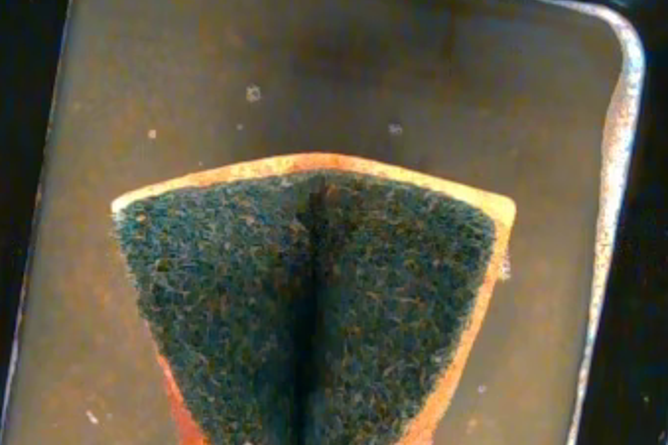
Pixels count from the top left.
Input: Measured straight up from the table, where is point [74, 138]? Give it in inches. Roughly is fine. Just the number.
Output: 0
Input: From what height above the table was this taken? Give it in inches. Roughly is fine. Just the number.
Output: 8
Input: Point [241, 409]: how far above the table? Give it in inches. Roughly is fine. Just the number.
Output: 4
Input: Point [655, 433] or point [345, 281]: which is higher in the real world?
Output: point [345, 281]
